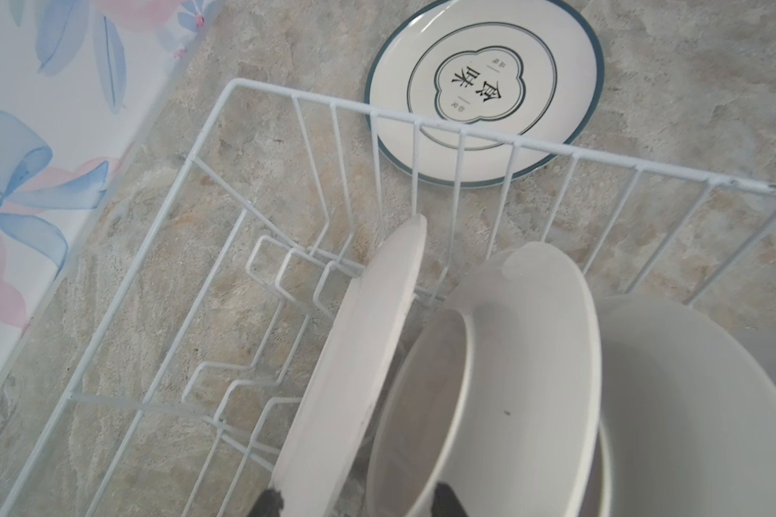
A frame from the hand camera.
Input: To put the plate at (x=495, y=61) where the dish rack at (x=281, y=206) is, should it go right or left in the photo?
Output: Left
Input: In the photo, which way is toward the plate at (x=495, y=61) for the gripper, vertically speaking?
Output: Up
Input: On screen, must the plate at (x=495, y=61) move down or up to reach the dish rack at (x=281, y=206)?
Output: Down
